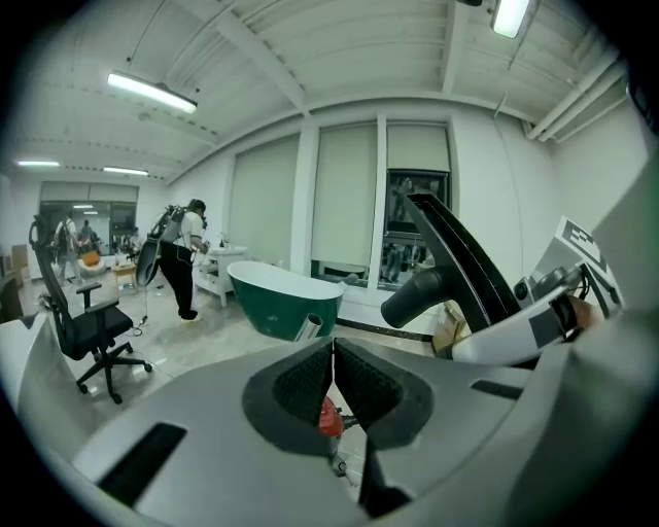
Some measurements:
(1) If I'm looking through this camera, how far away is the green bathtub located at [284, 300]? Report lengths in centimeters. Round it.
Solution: 126 cm
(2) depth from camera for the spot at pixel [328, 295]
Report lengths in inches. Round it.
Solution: 55 in
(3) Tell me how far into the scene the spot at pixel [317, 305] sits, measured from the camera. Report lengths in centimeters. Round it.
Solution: 129 cm
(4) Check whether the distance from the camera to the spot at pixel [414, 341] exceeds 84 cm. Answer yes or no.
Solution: yes
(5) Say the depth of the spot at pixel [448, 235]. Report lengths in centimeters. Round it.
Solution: 15 cm
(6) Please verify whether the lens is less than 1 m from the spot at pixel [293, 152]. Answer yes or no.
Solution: no
